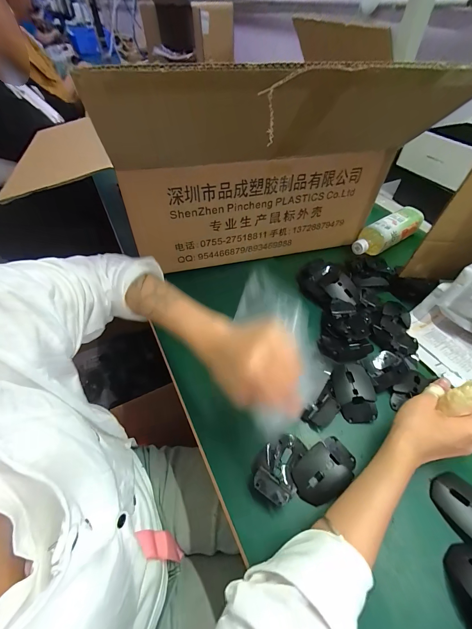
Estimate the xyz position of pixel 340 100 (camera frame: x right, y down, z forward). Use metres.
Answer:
(0.129, -0.264, 0.331)

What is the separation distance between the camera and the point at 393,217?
2.058ft

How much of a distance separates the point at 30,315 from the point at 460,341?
2.007 ft

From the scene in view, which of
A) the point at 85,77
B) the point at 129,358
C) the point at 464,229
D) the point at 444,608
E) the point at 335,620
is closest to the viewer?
the point at 335,620

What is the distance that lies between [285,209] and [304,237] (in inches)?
3.71

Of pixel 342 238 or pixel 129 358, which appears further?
pixel 129 358

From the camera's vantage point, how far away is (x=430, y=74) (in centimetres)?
30.8

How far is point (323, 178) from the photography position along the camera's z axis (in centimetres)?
49.7

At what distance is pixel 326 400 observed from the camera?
38.0cm

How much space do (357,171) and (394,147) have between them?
66 millimetres

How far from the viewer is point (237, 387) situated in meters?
0.253

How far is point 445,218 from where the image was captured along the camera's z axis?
44.8cm

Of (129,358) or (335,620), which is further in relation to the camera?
(129,358)

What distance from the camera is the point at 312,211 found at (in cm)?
54.4

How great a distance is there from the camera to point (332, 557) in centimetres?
23.8

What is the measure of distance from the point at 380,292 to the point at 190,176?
416 mm

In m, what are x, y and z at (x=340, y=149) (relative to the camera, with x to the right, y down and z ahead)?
(0.179, -0.281, 0.459)

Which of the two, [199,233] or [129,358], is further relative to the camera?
[129,358]

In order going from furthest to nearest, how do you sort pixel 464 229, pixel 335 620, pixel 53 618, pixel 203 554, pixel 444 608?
pixel 464 229 > pixel 203 554 > pixel 444 608 > pixel 335 620 > pixel 53 618

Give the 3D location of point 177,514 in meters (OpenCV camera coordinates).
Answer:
(-0.097, 0.334, 0.448)

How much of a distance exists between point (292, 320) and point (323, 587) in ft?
0.752

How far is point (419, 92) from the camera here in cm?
33.9

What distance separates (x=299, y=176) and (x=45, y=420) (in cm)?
50.1
